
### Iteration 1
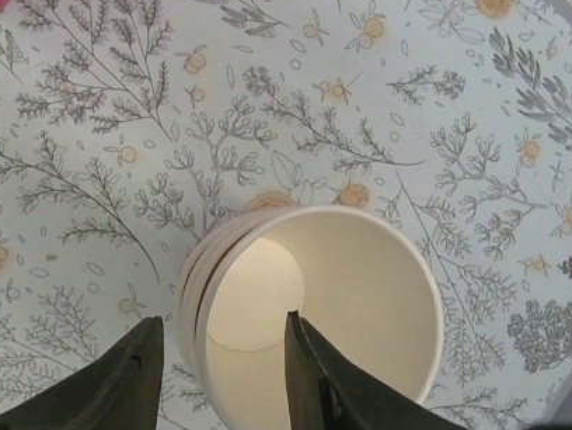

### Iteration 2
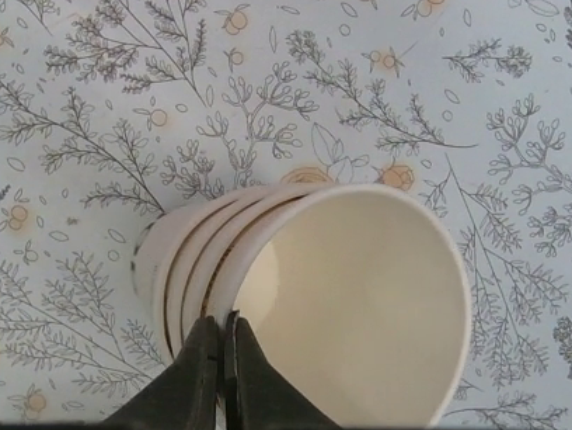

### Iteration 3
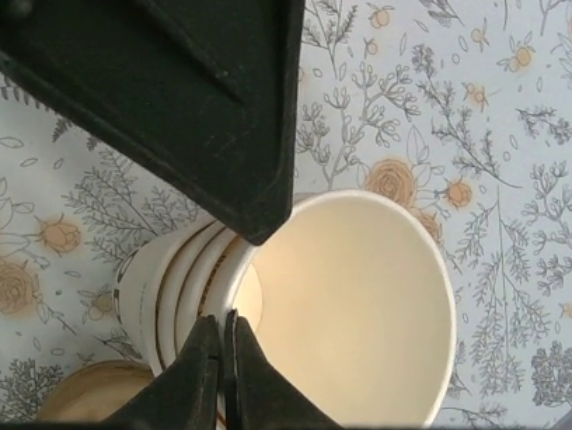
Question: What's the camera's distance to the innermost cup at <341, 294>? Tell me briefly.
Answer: 20.6 centimetres from the camera.

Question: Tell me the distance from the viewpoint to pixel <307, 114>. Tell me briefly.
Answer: Approximately 34.7 centimetres.

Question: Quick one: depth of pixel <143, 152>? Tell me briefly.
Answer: Pixel <143, 152> sits about 10.7 centimetres away.

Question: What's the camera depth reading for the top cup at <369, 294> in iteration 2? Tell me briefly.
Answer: It's roughly 19.9 centimetres from the lens.

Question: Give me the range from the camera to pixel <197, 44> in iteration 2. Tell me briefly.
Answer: Depth: 30.8 centimetres.

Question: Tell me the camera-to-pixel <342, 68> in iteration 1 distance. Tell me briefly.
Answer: Looks like 35.9 centimetres.

